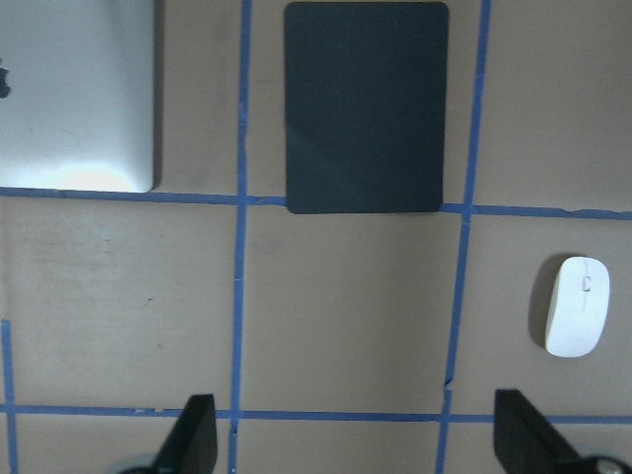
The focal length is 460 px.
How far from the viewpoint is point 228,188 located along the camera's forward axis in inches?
18.75

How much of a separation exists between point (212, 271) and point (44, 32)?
0.927ft

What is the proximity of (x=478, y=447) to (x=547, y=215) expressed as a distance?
0.279 m

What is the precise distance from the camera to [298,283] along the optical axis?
0.496 meters

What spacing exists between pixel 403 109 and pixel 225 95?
18.0cm

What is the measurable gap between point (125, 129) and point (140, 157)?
3.0 cm

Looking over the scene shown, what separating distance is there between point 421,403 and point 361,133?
30.9 cm

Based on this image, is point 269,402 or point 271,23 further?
point 269,402

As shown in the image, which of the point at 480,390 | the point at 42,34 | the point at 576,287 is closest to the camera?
the point at 42,34

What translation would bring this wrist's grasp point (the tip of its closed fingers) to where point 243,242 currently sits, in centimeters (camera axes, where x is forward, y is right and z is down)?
(32.6, -9.1, -5.2)

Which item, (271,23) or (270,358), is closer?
(271,23)

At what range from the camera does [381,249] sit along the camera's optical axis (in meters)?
0.493

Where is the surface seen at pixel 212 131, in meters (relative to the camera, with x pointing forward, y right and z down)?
(0.467, -0.107, -0.107)

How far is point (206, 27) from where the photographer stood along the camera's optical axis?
0.451 m

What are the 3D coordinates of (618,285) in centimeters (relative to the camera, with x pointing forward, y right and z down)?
(51.3, 33.7, 5.5)

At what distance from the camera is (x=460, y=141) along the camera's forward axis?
1.568 ft

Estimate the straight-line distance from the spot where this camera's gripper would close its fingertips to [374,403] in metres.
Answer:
0.388

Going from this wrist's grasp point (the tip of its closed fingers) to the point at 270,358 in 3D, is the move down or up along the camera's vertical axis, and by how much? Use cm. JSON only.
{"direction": "down", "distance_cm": 7.7}

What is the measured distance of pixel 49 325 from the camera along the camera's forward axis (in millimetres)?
492

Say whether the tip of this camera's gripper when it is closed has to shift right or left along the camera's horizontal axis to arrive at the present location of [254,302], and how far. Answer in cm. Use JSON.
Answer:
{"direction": "left", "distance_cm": 8.1}

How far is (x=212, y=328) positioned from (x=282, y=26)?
321 millimetres

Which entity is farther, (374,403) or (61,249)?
(374,403)

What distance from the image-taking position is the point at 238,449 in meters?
0.524

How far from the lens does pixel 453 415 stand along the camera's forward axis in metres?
0.528

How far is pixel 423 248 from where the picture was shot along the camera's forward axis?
1.624 ft

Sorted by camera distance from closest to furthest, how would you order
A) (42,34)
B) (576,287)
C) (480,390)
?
(42,34), (576,287), (480,390)

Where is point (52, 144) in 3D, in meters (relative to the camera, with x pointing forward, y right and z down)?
(0.455, -0.263, -0.092)
